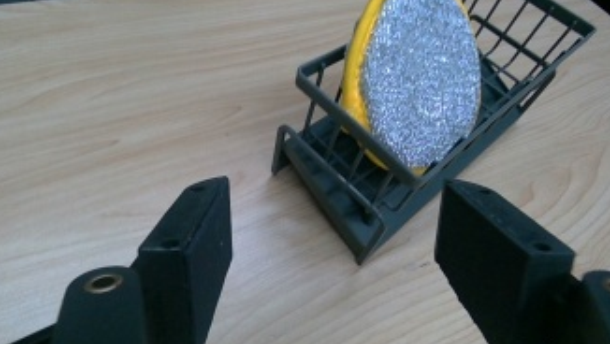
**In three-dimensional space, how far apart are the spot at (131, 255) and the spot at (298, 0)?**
31.6 centimetres

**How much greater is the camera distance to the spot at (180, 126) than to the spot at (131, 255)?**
6.4 centimetres

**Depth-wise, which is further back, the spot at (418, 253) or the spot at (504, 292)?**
The spot at (418, 253)

